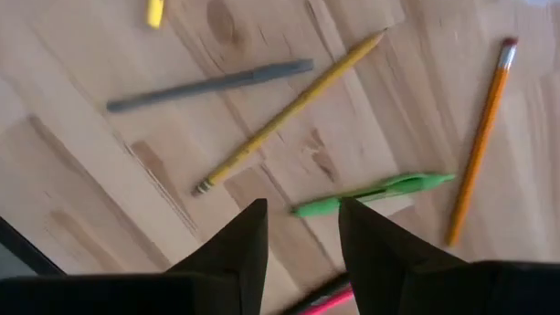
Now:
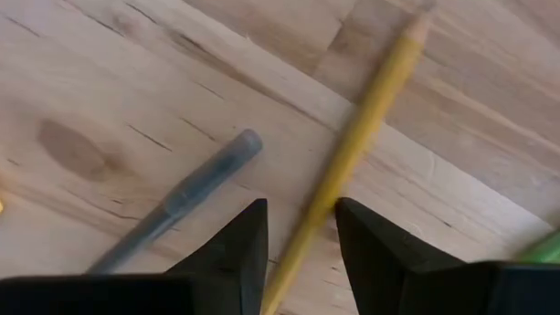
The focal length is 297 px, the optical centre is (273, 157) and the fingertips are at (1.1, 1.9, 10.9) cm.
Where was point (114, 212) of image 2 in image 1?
[216, 63]
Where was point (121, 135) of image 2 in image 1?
[251, 29]
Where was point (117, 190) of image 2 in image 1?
[226, 53]
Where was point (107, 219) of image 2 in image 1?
[209, 64]
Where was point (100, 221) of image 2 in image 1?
[204, 63]
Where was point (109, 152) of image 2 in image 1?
[239, 32]
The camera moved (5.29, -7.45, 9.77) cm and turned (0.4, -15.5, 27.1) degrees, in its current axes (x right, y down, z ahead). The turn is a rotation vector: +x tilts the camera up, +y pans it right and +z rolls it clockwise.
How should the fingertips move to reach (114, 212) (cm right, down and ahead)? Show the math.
In image 1: (216, 63)
Lens distortion: small
Corrected for the turn = (216, 63) rotated by (-0.4, 15.5, -27.1) degrees = (259, 85)
Parallax in x = 259 - 114 = 145 px
Pixels from centre = 259 - 273 = -14 px
Depth = (focal length * move right - pixels from centre * move ahead) / parallax = (297 * 5.29 - (-14) * 9.77) / 145 = (1571.13 - (-136.78)) / 145 = 1707.91 / 145 = 11.8 cm
Right of the camera = (x - centre x) * depth / focal length = (114 - 273) * 11.8 / 297 = -6.3 cm
Down from the camera = (y - centre y) * depth / focal length = (212 - 157) * 11.8 / 297 = 2.2 cm
Offset = (right, down, depth) - fingertips = (-6.3, 2.2, 11.8) - (1.1, 1.9, 10.9) = (-7.4, 0.3, 0.9) cm
Between the fingers? no
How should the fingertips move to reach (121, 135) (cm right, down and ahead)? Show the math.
In image 1: (251, 29)
Lens distortion: small
Corrected for the turn = (251, 29) rotated by (-0.4, 15.5, -27.1) degrees = (274, 38)
Parallax in x = 274 - 121 = 153 px
Pixels from centre = 274 - 273 = 1 px
Depth = (focal length * move right - pixels from centre * move ahead) / parallax = (297 * 5.29 - 1 * 9.77) / 153 = (1571.13 - 9.77) / 153 = 1561.36 / 153 = 10.2 cm
Right of the camera = (x - centre x) * depth / focal length = (121 - 273) * 10.2 / 297 = -5.2 cm
Down from the camera = (y - centre y) * depth / focal length = (135 - 157) * 10.2 / 297 = -0.8 cm
Offset = (right, down, depth) - fingertips = (-5.2, -0.8, 10.2) - (1.1, 1.9, 10.9) = (-6.3, -2.7, -0.7) cm
Between the fingers? no
